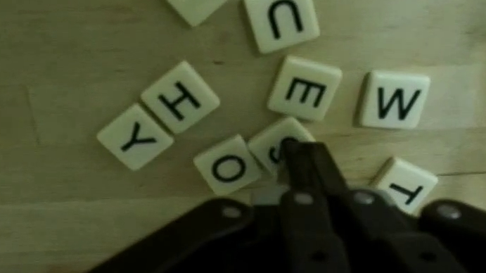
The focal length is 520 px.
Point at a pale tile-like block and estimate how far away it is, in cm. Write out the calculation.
Pixel: (133, 135)
Edges: (116, 119), (153, 157)
Size in pixels = sqrt((153 - 116)^2 + (157 - 119)^2) = 53 px
Physical size ≈ 1.8 cm
Distance from the camera = focal length * physical size / size in pixels = 520 * 1.8 / 53 = 17.7 cm
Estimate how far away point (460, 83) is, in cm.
16.8
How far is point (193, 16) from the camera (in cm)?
15.2
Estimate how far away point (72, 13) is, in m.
0.154
